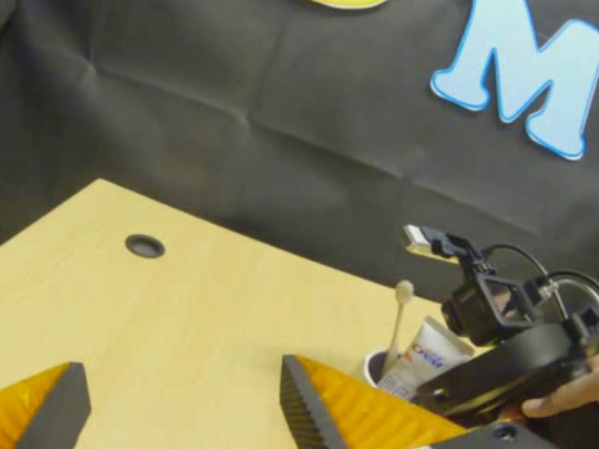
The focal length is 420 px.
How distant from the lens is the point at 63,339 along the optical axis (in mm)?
377

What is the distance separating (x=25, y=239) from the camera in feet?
1.575

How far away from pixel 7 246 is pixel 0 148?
60.0 cm

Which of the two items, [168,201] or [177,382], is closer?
[177,382]

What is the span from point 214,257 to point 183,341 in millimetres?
225

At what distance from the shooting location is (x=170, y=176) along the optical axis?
2.831 ft

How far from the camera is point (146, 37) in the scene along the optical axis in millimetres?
752

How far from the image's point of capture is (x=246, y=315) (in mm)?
565

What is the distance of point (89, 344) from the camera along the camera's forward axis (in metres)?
0.389

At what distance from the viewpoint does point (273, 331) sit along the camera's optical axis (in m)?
0.560

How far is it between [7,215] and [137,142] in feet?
1.535

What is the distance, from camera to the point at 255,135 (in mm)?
830

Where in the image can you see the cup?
(375,371)

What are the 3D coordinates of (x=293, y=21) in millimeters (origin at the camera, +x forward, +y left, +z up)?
(746, -9, 462)

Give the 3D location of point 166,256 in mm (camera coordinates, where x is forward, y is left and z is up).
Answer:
(607, 201, -59)

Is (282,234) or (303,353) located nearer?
(303,353)

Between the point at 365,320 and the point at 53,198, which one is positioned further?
the point at 53,198

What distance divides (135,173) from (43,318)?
0.550 metres
